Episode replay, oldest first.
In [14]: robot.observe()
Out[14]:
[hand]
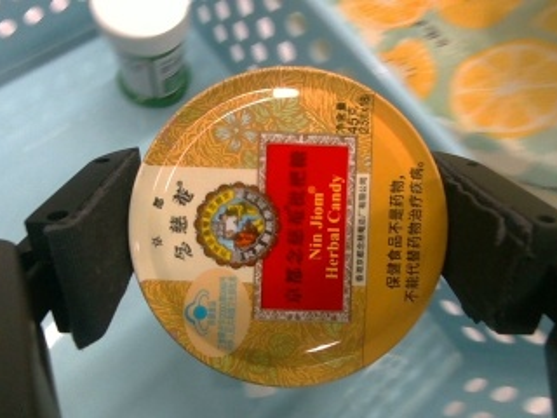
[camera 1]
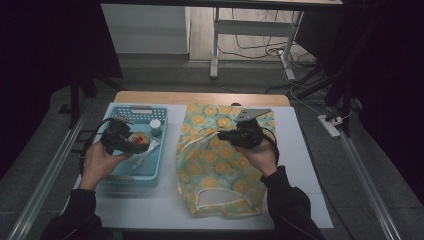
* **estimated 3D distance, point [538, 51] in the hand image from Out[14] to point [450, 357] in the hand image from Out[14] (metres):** 0.153
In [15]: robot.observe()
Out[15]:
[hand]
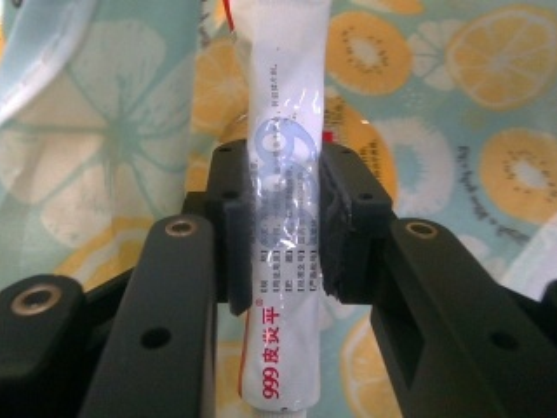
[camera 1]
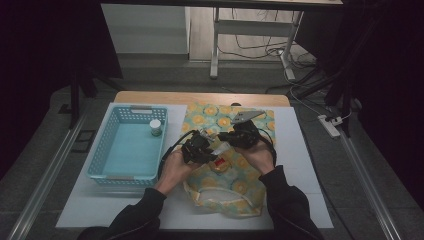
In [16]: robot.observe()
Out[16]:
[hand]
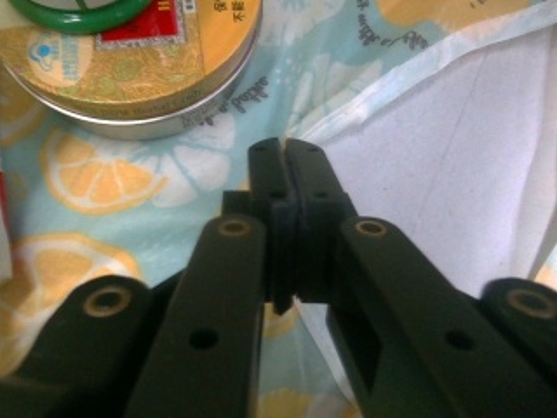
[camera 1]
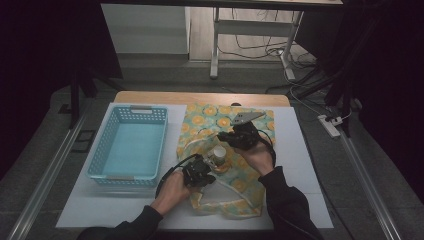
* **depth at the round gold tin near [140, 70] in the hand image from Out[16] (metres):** 0.086
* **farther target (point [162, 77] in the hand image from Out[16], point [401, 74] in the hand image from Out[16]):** point [401, 74] in the hand image from Out[16]
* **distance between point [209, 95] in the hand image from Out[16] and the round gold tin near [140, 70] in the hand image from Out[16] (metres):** 0.018
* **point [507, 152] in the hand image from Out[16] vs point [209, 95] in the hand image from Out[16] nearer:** point [209, 95] in the hand image from Out[16]
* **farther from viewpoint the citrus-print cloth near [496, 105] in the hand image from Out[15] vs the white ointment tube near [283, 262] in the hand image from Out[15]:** citrus-print cloth
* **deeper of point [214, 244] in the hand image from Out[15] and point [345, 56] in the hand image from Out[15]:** point [345, 56] in the hand image from Out[15]
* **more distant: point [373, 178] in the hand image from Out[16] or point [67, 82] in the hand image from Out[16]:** point [373, 178] in the hand image from Out[16]
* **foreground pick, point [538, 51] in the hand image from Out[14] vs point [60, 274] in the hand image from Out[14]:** point [60, 274] in the hand image from Out[14]
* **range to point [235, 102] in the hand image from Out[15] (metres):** 0.169
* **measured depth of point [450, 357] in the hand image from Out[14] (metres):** 0.192
